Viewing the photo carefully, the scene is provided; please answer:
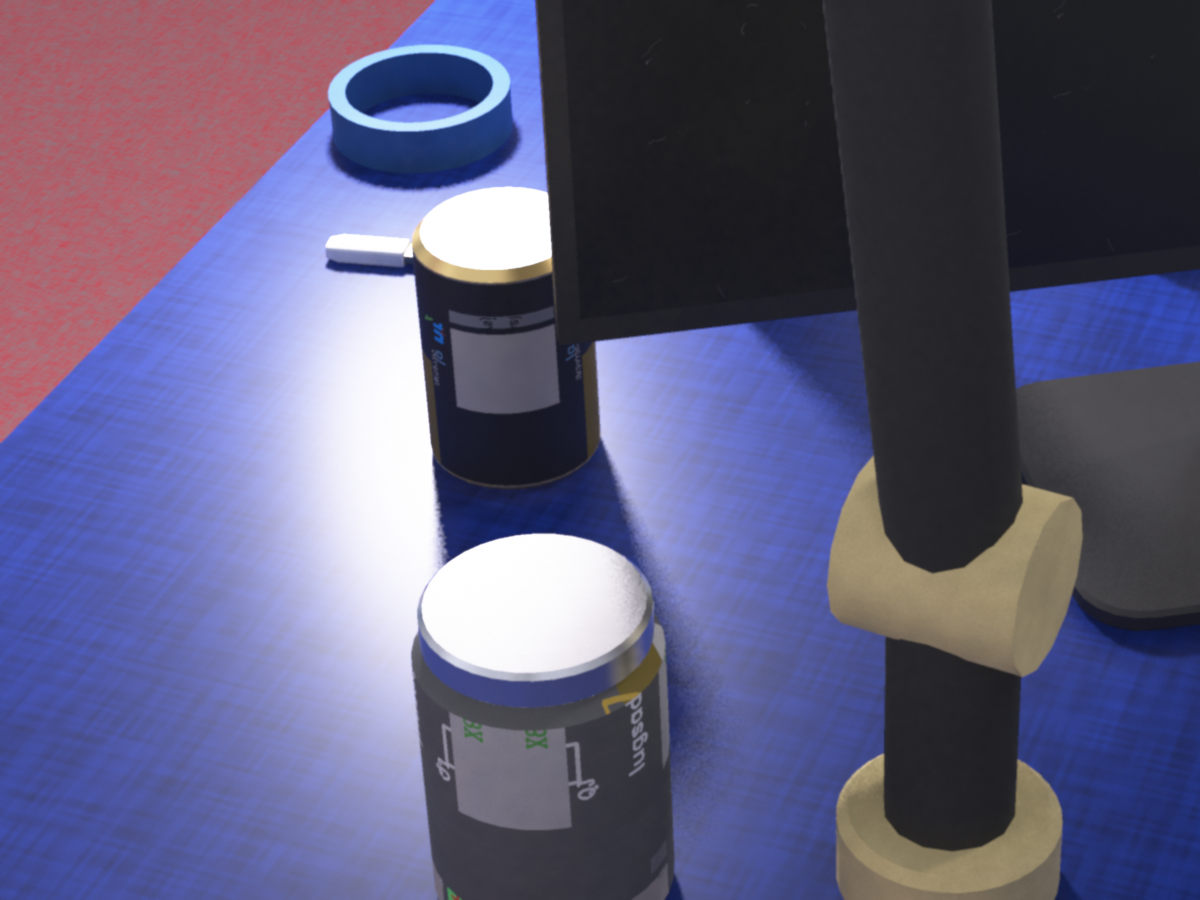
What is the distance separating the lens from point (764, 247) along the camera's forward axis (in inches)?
45.01

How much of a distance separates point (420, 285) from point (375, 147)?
28.0 centimetres

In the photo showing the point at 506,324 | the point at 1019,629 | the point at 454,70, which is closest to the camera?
the point at 1019,629

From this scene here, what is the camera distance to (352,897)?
1.073 m

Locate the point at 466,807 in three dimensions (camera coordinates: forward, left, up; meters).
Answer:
(1.010, 0.045, -0.121)

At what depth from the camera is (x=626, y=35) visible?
3.555 ft

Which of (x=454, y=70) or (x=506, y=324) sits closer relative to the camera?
(x=506, y=324)

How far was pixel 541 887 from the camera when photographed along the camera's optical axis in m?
1.019

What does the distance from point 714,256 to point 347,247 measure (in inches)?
13.05

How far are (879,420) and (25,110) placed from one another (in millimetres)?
2162

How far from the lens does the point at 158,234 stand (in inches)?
108.14

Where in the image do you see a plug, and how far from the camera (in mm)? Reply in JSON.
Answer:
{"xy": [369, 250], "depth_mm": 1426}

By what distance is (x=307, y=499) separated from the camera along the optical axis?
1.276 meters

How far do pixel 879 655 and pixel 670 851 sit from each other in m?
0.157

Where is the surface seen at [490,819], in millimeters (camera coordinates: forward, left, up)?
(1006, 37, -124)

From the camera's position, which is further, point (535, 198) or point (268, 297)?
point (268, 297)

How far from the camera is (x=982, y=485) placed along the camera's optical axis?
930mm

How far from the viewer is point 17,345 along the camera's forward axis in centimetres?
260.1
